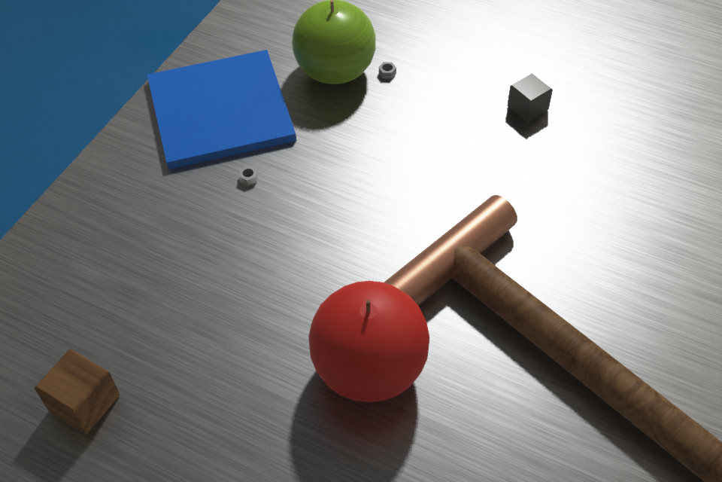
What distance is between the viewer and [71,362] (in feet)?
1.91

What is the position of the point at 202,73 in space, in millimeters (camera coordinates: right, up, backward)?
(-130, 138, -772)

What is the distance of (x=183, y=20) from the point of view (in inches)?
76.90

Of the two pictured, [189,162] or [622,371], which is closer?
[622,371]

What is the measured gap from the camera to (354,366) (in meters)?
0.55

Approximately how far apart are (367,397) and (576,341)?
139 millimetres

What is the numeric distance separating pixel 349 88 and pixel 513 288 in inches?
9.61

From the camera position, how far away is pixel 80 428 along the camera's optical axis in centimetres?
58.2

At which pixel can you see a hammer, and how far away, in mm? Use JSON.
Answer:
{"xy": [554, 334], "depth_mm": 597}

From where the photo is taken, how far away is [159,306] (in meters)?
0.64

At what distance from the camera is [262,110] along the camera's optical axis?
2.444 feet

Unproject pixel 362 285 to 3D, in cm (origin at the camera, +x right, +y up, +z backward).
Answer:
(0.1, -2.7, -57.5)

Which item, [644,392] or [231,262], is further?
[231,262]

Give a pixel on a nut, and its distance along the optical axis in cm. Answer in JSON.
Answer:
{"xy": [248, 172], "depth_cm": 71.3}

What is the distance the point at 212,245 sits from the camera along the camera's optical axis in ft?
2.21

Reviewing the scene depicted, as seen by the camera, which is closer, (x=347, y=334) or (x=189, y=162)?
(x=347, y=334)

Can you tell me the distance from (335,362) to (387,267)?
0.404 ft

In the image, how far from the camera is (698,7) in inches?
32.41

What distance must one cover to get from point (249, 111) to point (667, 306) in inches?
13.71
